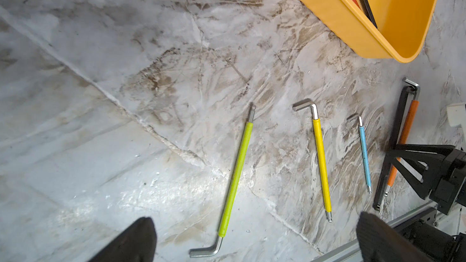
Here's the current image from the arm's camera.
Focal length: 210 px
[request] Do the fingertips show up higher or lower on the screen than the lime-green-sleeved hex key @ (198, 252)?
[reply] higher
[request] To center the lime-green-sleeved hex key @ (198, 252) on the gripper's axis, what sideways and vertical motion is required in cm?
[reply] left: 6.2 / down: 14.4
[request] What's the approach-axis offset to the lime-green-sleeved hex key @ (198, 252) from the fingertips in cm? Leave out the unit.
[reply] 7.4
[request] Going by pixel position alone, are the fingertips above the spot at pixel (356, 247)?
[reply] yes
